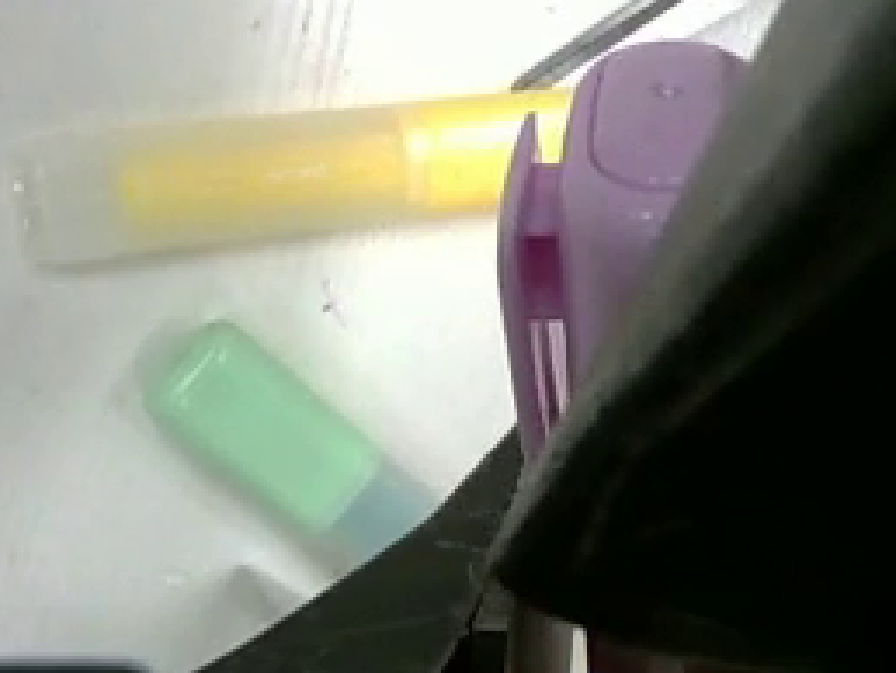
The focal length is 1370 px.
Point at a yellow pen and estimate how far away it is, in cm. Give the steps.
Location: (119, 192)
Endpoints: (288, 117), (302, 231)
Size in the image = √((302 − 288)² + (231 − 117)²) = 115 px
Physical size ≈ 2.3 cm
Distance = focal length × physical size ÷ size in the image = 1370 × 2.3 ÷ 115 = 27.4 cm
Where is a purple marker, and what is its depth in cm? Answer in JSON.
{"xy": [581, 223], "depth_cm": 8.9}
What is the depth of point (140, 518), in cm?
27.1
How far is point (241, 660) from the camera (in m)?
0.083
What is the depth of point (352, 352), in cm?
29.0
